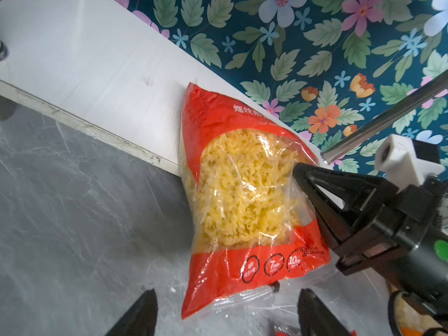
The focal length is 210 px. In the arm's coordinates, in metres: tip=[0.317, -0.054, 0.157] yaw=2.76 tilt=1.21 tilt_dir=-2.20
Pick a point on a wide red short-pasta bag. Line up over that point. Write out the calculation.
Wide red short-pasta bag: at (244, 193)
Spot straight below the gripper: (136, 332)
Offset right in the picture ≈ 0.039 m
Offset up in the picture ≈ 0.091 m
Picture right, in the arm's axes = (cos(yaw), sin(yaw)) = (cos(2.76), sin(2.76)) = (-0.928, 0.372)
Picture up, in the arm's axes = (-sin(yaw), cos(yaw)) = (-0.372, -0.928)
Move = offset right × picture right + offset up × picture up = 0.039 × (-0.928, 0.372) + 0.091 × (-0.372, -0.928) = (-0.070, -0.070) m
Goal = tip + move = (0.317, -0.054) + (-0.070, -0.070) = (0.247, -0.124) m
Length of the move = √((-0.070)² + (-0.070)²) = 0.099 m
Lined up before moving (within 0.02 m)? 0.099 ≥ 0.02, so no
